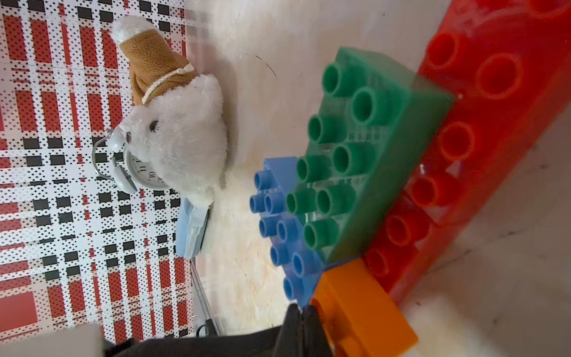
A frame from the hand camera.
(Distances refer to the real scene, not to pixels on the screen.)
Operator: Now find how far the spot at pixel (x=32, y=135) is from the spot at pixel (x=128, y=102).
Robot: 17.2 cm
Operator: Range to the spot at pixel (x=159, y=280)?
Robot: 69.3 cm
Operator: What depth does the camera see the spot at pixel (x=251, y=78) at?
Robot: 24.7 cm
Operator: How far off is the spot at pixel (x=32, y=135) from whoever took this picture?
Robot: 51.9 cm
